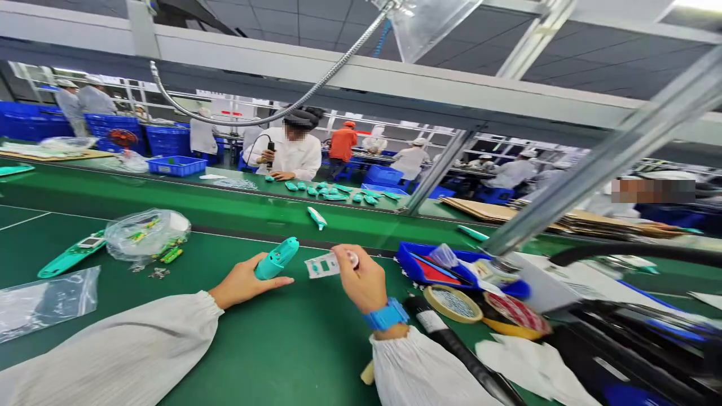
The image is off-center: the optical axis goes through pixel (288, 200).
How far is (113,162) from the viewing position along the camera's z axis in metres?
0.846

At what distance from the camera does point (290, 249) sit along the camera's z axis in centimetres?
25.0

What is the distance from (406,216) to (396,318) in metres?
0.707

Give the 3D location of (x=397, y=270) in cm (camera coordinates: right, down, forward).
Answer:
(26.4, 22.4, 43.0)

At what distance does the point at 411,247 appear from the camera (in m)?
0.438

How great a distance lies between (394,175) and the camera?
3.122 meters

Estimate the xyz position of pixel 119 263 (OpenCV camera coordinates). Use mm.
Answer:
(-317, 156, 332)

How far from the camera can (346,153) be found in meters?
3.237

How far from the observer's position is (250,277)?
0.916 ft

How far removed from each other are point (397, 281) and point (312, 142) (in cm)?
105.8

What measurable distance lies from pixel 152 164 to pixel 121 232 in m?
0.595

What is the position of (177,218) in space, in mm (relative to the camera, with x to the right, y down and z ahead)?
(-242, 51, 386)

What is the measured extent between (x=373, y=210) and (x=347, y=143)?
2799mm

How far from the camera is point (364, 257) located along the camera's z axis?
0.851 feet

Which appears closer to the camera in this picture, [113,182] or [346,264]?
[346,264]

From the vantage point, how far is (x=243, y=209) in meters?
1.180

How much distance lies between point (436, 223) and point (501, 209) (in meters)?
0.489

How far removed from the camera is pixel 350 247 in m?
0.273

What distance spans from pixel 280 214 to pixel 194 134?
301.3cm
